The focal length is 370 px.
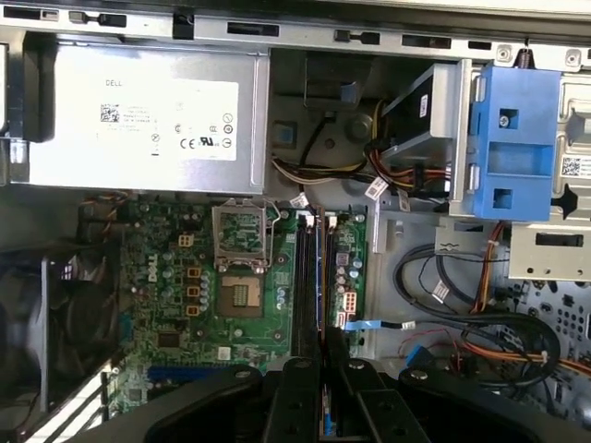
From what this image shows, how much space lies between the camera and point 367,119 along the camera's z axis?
355 mm

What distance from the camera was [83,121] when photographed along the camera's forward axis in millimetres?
198

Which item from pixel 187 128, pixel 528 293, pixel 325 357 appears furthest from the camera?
pixel 528 293

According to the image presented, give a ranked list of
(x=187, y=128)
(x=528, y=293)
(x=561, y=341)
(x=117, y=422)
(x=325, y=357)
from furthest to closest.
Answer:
(x=528, y=293)
(x=561, y=341)
(x=187, y=128)
(x=325, y=357)
(x=117, y=422)

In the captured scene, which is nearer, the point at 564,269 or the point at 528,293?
the point at 564,269

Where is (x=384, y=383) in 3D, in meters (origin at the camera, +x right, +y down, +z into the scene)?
(0.026, 0.047, 0.108)

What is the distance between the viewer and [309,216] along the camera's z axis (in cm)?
33.2

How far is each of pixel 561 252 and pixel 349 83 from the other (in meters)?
0.16

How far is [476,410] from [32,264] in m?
0.23

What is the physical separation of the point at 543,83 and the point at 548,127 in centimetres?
2.4

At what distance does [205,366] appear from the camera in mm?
354

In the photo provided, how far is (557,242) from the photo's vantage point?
0.21 m

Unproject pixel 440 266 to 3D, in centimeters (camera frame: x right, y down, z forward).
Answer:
(13.6, 3.8, 34.0)

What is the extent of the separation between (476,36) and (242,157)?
0.462 feet

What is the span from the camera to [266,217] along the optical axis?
338mm

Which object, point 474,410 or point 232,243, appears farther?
point 232,243

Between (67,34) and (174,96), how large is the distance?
6.1 cm

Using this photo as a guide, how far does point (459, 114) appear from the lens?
0.20 m

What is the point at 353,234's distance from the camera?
0.35 metres

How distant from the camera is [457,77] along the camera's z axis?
0.20 metres

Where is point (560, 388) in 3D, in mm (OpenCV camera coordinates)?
(216, 133, 295)
